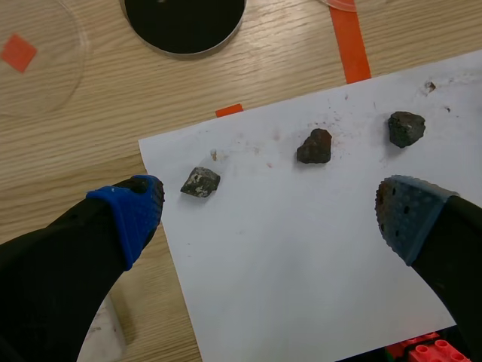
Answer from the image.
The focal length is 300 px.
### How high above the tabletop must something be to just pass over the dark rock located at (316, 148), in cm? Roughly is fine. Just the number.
2

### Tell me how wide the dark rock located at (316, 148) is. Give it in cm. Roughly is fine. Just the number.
2

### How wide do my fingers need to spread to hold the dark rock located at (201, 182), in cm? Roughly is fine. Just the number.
2

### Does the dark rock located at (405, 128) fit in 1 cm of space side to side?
no

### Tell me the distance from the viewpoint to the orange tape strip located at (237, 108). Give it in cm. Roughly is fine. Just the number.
22

